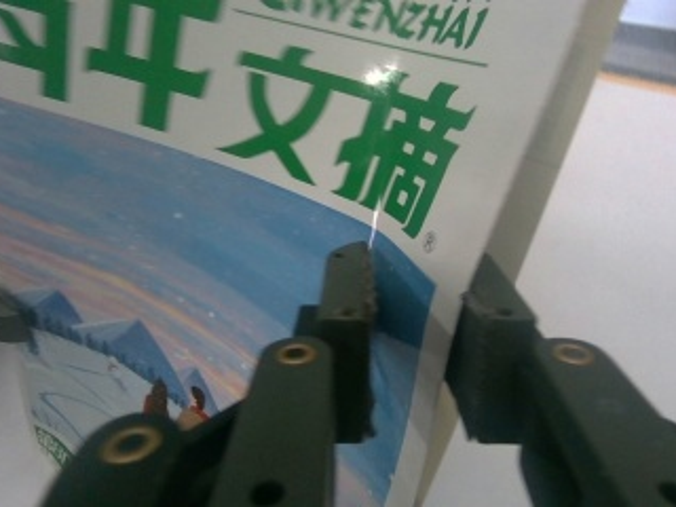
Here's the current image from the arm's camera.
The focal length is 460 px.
Question: How far from the camera would you say the surface at column 603, row 117 is in mm? Just the number.
Answer: 325

Question: How far from the camera would you say the surface at column 594, row 360 is in mm? Just the number.
Answer: 65

Question: How far from the camera would you say the surface at column 89, row 362 is in mm? Just the number.
Answer: 187

